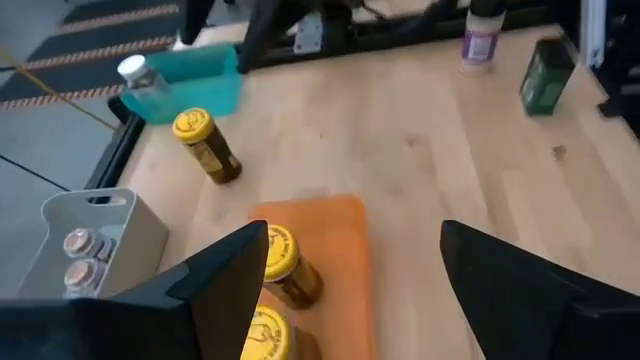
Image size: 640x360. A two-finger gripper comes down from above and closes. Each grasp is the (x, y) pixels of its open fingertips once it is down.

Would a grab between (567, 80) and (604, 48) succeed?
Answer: No

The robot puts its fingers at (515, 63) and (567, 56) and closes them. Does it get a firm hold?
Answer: Yes

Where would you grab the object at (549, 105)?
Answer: [[520, 60], [575, 86]]

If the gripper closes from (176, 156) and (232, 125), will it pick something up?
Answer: Yes

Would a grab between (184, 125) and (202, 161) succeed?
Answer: Yes

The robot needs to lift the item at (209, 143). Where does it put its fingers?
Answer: [[178, 152], [225, 122]]

